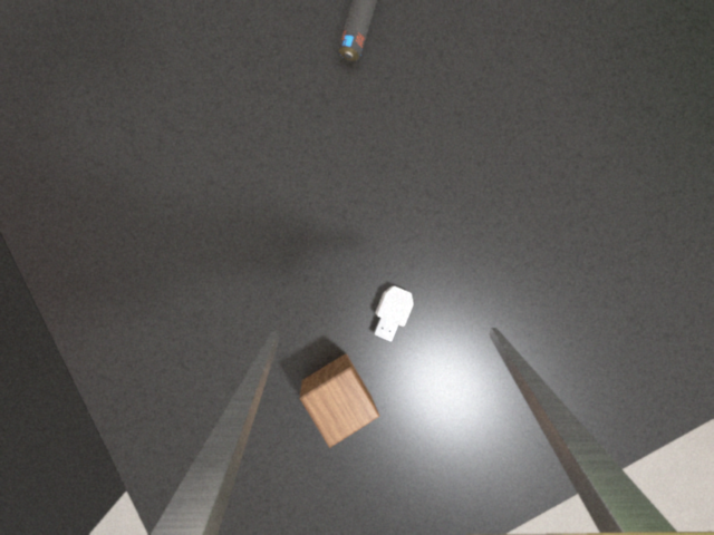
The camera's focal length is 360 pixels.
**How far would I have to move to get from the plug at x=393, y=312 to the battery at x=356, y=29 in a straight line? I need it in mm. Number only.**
175

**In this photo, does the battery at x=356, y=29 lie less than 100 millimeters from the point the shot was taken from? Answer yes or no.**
No.

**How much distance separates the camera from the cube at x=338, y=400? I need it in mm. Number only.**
198

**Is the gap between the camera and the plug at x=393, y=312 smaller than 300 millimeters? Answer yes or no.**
Yes.

